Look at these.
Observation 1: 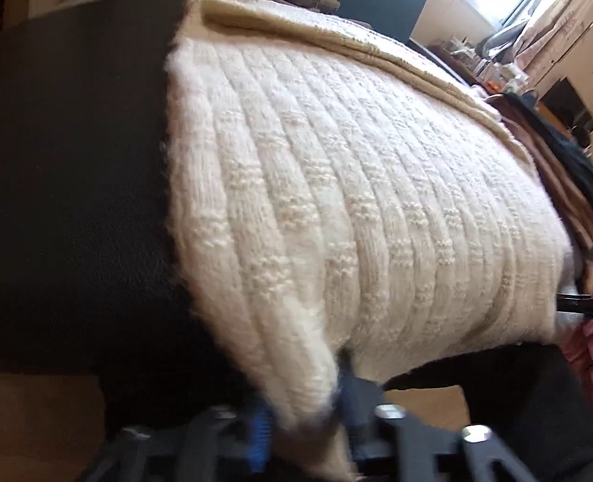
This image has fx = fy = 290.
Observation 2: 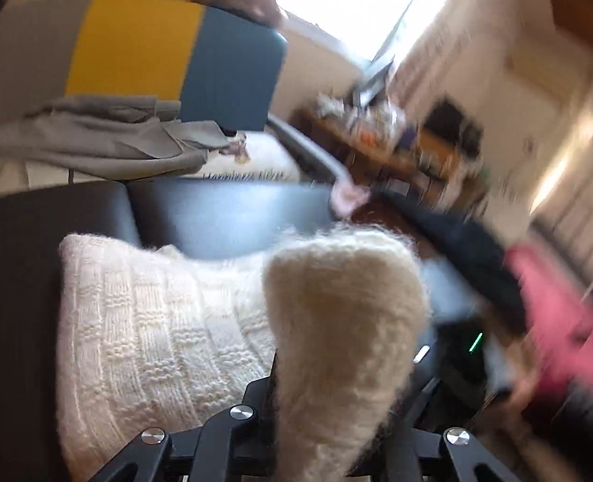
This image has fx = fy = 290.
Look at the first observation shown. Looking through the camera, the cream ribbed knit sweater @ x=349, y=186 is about 117 millimetres away.
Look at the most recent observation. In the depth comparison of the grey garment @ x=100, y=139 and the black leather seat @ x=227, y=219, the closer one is the black leather seat.
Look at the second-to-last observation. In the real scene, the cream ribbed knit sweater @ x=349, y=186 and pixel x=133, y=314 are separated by 95 millimetres, point to point.
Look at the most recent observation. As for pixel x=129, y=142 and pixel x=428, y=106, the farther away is pixel x=428, y=106.
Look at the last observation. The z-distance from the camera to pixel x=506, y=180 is 2432 millimetres.
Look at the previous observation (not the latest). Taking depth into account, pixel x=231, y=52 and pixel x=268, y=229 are 149 millimetres apart.
